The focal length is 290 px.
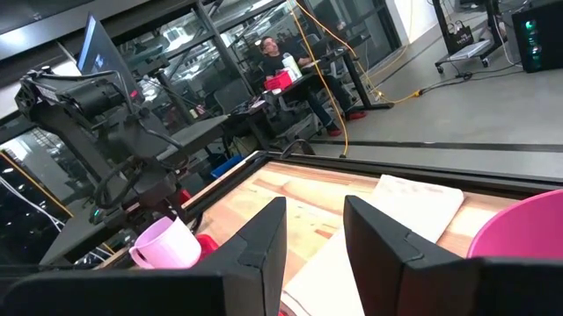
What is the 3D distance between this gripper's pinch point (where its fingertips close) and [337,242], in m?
0.285

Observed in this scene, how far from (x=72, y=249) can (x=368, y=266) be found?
1166mm

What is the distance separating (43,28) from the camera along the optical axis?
281.5cm

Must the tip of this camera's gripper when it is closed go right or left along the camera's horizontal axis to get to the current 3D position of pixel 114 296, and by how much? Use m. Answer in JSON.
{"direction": "left", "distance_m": 0.032}

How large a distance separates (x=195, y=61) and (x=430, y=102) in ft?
9.140

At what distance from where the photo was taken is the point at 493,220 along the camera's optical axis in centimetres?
21.1

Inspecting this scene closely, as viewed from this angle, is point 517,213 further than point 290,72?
No

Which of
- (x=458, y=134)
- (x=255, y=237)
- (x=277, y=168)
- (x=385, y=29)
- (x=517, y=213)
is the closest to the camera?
(x=255, y=237)

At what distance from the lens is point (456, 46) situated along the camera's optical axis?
11.241 feet

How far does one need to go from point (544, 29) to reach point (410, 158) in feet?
4.788

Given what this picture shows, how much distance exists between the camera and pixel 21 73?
9.295 ft

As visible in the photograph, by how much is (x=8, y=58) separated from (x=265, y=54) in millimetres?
2516

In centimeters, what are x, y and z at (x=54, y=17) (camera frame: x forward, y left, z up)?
(285.3, 234.6, 143.9)

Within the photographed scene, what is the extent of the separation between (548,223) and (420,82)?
147.72 inches

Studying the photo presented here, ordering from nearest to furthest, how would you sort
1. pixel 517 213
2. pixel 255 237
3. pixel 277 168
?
pixel 255 237 → pixel 517 213 → pixel 277 168

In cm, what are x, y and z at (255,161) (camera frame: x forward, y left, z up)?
(88.4, 9.7, -0.9)

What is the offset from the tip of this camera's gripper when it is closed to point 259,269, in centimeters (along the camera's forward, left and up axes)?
(-5.3, 1.6, -0.4)

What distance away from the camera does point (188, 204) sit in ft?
2.797

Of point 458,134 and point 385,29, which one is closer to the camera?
point 458,134

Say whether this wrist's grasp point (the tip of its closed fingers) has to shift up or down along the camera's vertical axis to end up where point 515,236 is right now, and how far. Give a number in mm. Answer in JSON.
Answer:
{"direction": "down", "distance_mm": 40}

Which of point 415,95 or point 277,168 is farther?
point 415,95

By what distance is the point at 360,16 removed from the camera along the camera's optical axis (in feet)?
14.956

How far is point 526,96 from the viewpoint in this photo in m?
2.127

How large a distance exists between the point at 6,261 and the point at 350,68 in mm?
4165

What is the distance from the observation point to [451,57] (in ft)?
11.027

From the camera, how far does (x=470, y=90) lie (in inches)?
105.49

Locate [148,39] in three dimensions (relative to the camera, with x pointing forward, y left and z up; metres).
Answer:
(3.443, 1.688, 1.464)
